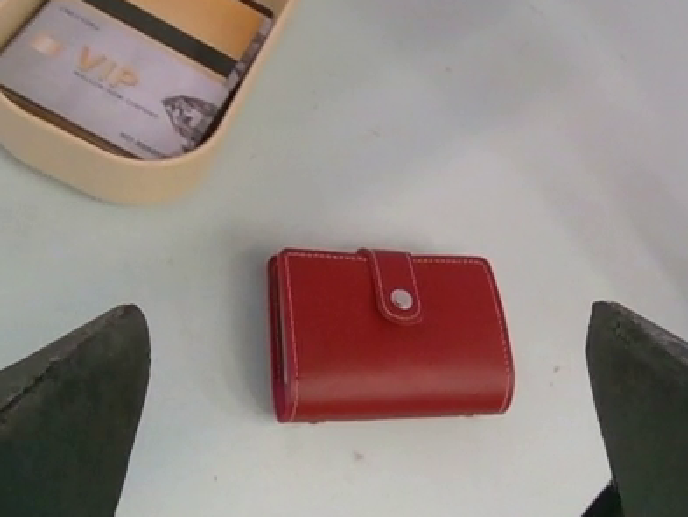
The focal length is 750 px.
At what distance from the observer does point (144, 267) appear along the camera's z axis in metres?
0.321

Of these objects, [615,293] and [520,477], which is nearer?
[520,477]

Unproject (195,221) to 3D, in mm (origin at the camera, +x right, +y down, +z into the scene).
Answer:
(-66, -17, 338)

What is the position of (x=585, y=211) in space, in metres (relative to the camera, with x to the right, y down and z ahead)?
(0.140, -0.028, 0.431)

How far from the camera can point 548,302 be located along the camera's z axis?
393 mm

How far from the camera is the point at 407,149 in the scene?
1.314 ft

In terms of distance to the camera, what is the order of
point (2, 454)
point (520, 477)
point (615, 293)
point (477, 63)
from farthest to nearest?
point (477, 63), point (615, 293), point (520, 477), point (2, 454)

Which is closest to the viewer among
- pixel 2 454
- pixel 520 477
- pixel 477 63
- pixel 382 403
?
pixel 2 454

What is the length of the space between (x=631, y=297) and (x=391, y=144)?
0.523 feet

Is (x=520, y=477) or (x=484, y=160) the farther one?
(x=484, y=160)

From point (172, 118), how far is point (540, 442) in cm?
22.4

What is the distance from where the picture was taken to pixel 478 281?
34.5 centimetres

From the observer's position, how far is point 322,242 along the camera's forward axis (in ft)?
1.174

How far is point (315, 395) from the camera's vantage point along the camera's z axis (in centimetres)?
29.7

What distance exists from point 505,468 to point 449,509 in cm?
3.5

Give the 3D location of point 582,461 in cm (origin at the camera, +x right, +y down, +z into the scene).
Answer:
(11.4, 9.7, 35.9)

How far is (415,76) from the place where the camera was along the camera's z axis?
1.402 ft

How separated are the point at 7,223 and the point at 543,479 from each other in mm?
258

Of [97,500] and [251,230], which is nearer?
[97,500]

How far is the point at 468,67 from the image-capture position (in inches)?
17.54

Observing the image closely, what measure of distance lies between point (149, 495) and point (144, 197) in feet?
0.388

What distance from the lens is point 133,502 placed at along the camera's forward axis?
11.09 inches

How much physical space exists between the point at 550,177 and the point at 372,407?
0.196 metres
